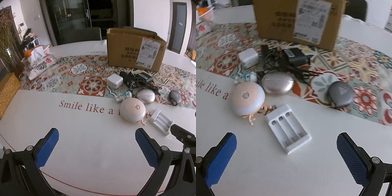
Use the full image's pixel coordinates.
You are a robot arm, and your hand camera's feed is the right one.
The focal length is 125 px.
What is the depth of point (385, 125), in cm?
19.8
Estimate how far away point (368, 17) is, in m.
0.97
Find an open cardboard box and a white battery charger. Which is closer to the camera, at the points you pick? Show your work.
Open cardboard box: at (298, 18), depth ≈ 26.1 cm
White battery charger: at (289, 131), depth ≈ 20.7 cm
Comparison: 20.7 < 26.1
Closer to the camera: white battery charger
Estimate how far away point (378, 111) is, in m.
0.22
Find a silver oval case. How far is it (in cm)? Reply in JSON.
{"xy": [278, 86], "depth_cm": 22.6}
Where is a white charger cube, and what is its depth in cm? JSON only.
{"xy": [248, 58], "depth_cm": 27.0}
